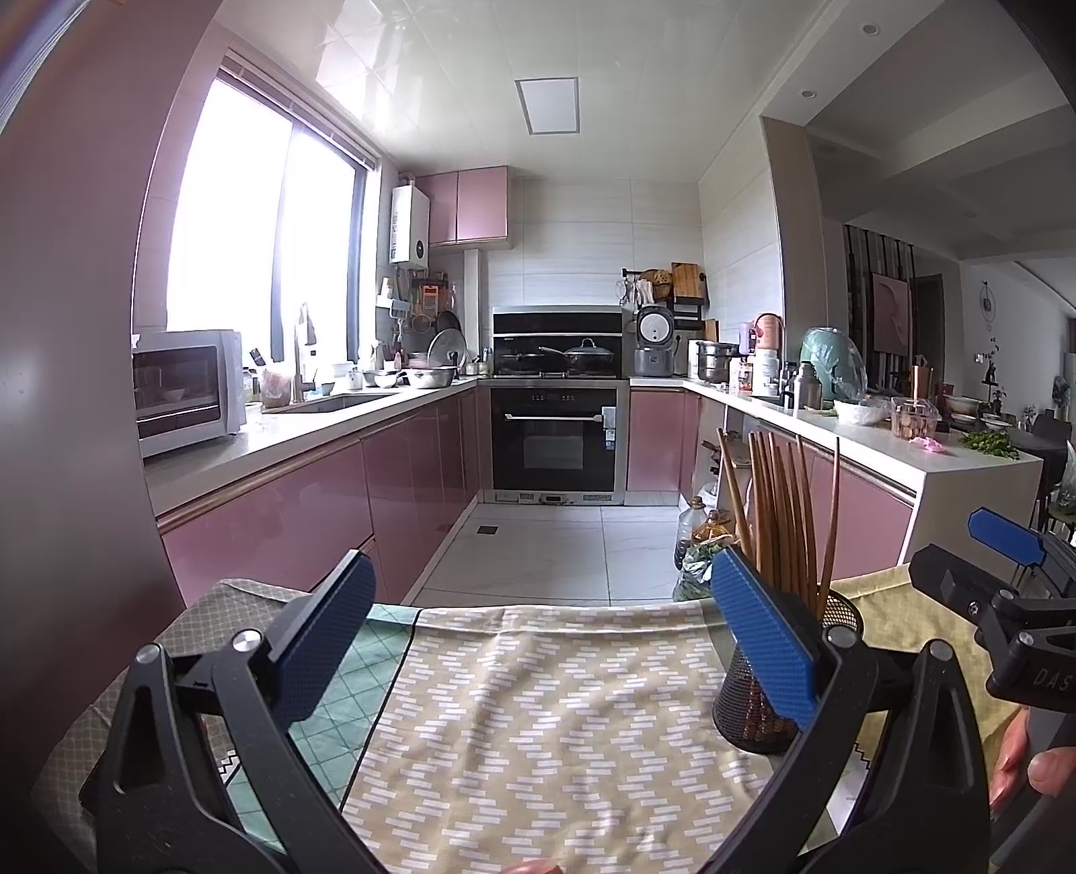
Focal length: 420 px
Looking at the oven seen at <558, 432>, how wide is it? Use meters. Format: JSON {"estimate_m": 0.80}
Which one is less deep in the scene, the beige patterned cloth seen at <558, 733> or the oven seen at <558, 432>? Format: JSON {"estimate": "beige patterned cloth"}
